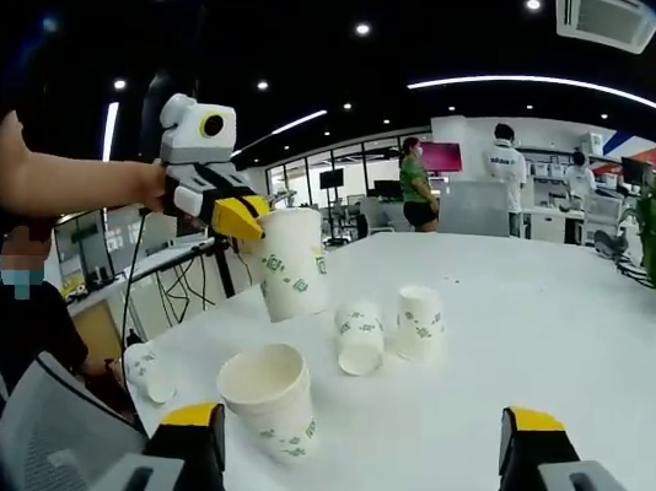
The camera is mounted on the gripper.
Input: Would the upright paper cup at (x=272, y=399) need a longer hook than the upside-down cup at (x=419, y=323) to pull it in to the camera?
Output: no
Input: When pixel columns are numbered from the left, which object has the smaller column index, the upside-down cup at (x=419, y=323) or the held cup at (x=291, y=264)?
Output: the held cup
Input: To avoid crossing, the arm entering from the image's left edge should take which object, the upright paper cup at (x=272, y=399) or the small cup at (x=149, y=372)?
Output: the small cup
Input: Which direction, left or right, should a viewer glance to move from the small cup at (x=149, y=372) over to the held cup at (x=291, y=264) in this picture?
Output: right
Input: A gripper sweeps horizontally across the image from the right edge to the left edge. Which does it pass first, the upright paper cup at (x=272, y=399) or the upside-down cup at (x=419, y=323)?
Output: the upside-down cup
